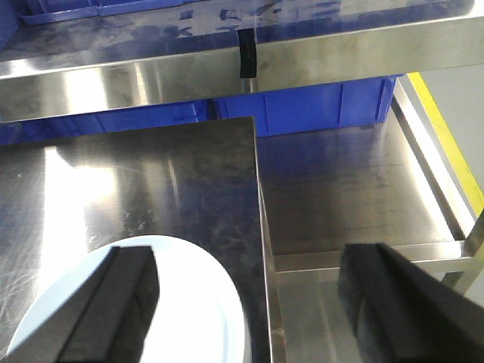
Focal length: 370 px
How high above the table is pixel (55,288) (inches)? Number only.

0.7

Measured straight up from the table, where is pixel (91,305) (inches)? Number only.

8.8

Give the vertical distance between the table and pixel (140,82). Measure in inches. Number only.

3.1

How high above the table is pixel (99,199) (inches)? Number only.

0.0

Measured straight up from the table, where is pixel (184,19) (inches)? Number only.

3.4

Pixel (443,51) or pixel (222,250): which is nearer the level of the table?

pixel (222,250)

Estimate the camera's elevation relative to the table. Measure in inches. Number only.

11.8

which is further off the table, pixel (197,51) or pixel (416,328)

pixel (416,328)

